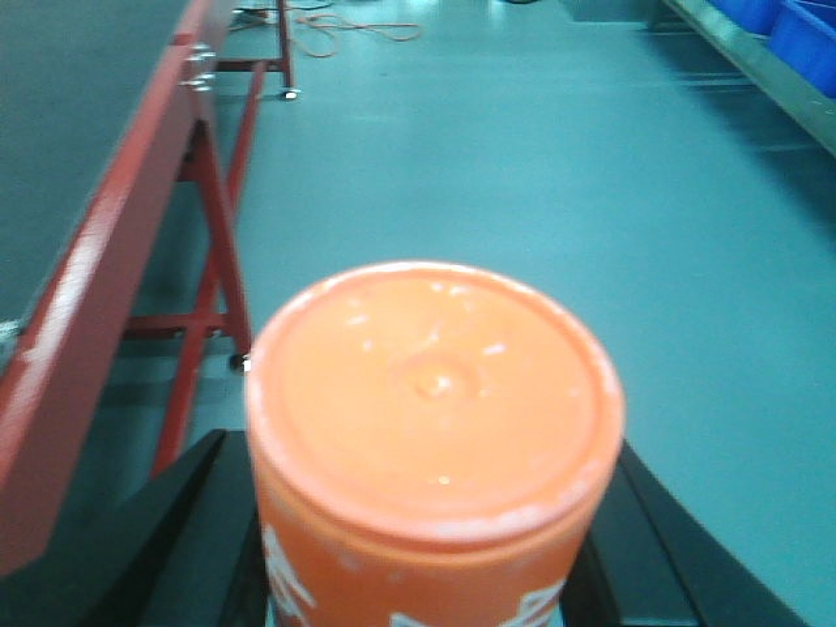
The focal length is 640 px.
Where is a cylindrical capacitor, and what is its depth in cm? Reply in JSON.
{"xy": [431, 391], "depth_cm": 9.3}
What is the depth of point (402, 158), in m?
2.166
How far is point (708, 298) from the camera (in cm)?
172.4
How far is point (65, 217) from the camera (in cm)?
64.7
